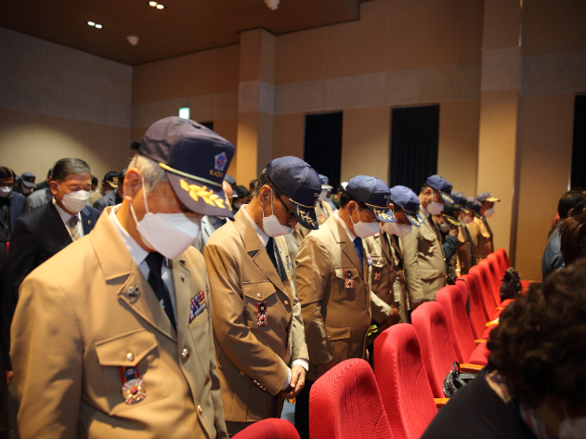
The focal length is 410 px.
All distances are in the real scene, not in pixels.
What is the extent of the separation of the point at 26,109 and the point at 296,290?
10.4 meters

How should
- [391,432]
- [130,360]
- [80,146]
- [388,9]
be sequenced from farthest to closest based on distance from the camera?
[80,146], [388,9], [391,432], [130,360]

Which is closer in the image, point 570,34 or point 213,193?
point 213,193

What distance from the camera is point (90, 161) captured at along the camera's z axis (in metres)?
11.2

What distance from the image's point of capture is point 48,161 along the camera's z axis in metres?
10.3

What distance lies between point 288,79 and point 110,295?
30.2 ft

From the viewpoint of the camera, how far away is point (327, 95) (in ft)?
29.9

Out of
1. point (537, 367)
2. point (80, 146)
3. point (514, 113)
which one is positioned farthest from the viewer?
point (80, 146)

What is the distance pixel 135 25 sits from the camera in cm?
919

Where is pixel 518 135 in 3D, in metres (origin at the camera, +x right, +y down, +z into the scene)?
(4.00, -1.50, 7.30)

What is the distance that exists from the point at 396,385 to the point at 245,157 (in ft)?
26.9

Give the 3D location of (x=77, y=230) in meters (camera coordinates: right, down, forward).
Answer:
(-1.46, 0.08, 2.74)

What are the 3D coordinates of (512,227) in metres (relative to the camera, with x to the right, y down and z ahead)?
(3.80, 0.15, 7.14)

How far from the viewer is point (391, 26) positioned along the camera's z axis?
835 centimetres

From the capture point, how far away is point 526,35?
7352mm

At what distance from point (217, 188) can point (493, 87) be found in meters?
7.27

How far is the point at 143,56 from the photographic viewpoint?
1125 cm

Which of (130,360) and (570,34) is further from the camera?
(570,34)

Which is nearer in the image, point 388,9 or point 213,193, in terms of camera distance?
point 213,193

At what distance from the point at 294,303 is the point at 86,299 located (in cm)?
123

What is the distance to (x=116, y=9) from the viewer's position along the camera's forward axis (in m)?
8.38

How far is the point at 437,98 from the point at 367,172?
197 cm

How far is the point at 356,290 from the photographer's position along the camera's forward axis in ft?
8.20
